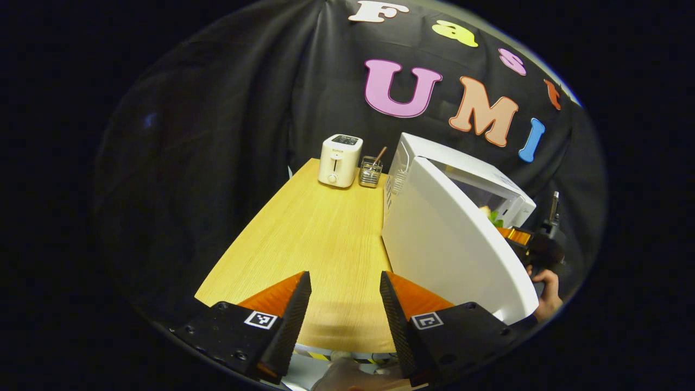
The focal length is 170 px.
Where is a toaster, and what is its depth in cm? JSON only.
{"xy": [339, 160], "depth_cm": 54.7}
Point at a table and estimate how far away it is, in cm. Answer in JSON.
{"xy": [304, 233], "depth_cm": 40.0}
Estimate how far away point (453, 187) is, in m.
0.218
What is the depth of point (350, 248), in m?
0.391
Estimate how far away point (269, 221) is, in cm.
40.4
